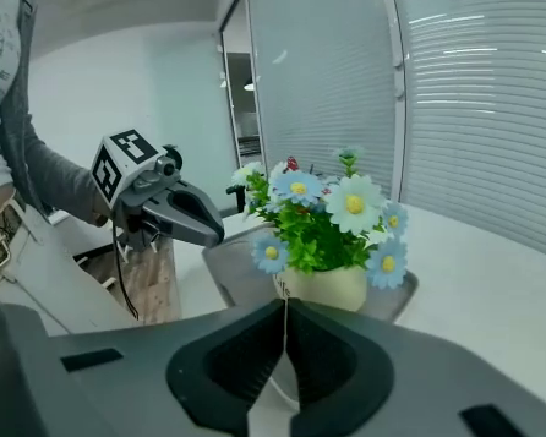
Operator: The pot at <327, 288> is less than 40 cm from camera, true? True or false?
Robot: True
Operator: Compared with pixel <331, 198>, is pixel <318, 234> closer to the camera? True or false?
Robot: False
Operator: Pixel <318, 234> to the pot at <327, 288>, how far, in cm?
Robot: 6.1 cm
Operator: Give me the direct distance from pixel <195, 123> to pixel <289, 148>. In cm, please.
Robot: 150.5 cm
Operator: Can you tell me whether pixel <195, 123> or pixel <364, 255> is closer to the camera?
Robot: Pixel <364, 255>
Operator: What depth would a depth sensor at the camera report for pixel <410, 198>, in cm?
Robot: 54.7 cm
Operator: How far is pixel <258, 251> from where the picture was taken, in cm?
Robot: 16.1 cm
